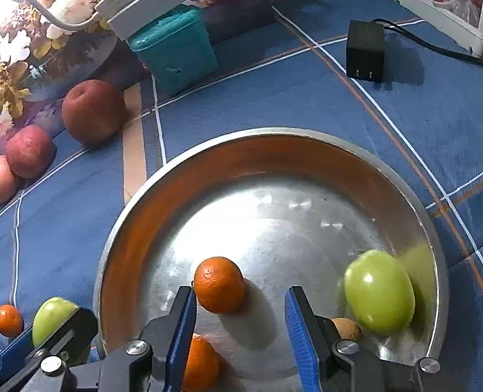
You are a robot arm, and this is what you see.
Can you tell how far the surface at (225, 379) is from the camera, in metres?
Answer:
0.162
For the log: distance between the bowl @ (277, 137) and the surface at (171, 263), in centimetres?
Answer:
12.5
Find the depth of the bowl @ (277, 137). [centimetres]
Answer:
20.4
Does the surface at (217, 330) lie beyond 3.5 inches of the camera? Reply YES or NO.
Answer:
YES.
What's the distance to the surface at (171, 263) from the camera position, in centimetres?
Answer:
21.3
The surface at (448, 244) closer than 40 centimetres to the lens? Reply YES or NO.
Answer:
YES.
